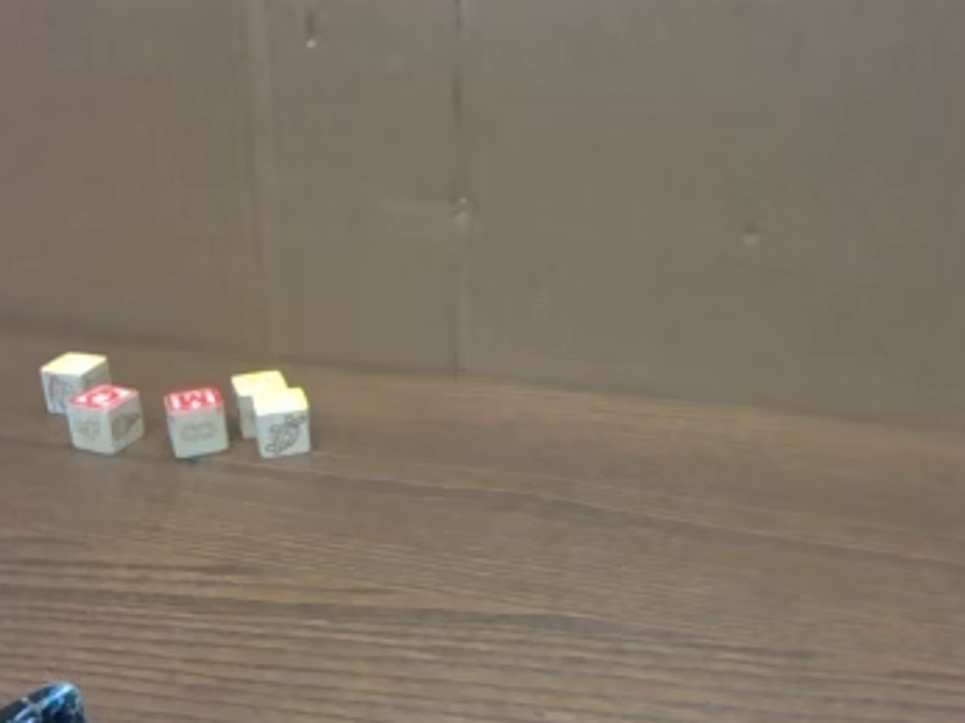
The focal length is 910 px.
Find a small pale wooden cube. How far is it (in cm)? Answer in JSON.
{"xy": [101, 408], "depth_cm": 52.9}
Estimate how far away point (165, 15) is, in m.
0.596
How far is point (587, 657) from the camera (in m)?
0.387
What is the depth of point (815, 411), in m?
0.613
